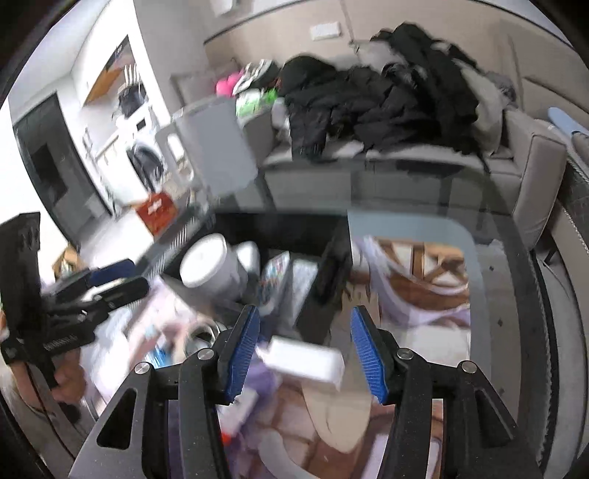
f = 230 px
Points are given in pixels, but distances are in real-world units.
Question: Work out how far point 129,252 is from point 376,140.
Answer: 1837 millimetres

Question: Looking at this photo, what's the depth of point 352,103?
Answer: 712 millimetres

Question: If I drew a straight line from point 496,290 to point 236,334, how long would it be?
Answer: 259 millimetres

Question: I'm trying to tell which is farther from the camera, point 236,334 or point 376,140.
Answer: point 376,140

